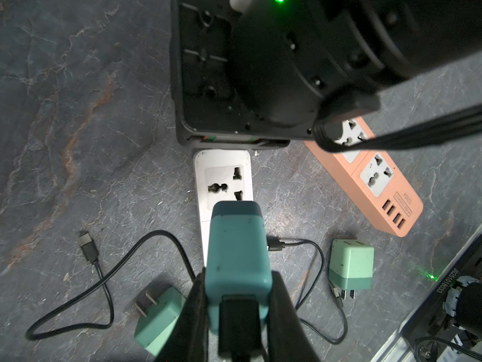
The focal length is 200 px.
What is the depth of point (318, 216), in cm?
23.5
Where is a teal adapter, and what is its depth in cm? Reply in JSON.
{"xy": [351, 253], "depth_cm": 21.9}
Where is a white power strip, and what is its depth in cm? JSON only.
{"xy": [221, 166], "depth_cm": 18.7}
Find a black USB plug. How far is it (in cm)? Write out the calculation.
Pixel: (86, 242)
Opposite edges: (82, 235), (95, 262)
Apparent size = sqrt((95 - 82)^2 + (262 - 235)^2) = 30 px
Physical size: about 2.5 cm
Depth = focal length * physical size / apparent size = 200 * 2.5 / 30 = 16.7 cm
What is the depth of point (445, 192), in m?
0.284
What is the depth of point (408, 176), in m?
0.265
